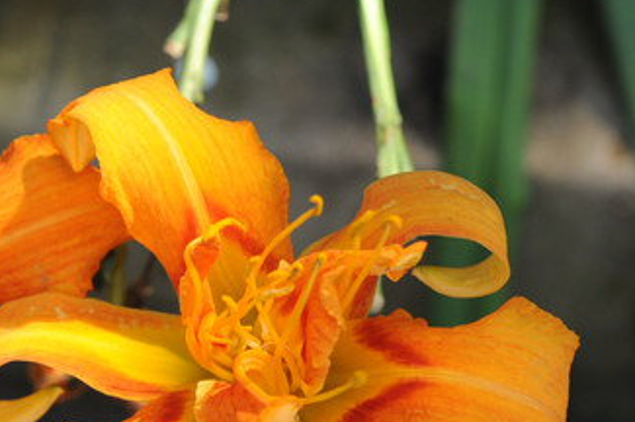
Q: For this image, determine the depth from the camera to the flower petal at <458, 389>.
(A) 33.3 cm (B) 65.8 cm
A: A
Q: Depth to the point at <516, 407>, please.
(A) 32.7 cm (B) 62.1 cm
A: A
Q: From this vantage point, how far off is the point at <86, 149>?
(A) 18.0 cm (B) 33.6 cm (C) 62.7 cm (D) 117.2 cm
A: B
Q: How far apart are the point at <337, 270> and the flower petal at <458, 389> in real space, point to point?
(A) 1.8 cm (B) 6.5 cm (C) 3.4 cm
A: C
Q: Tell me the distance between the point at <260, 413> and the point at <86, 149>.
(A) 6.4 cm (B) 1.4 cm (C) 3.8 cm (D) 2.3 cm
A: A
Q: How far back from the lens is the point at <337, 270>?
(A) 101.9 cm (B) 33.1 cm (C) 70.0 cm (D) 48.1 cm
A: B
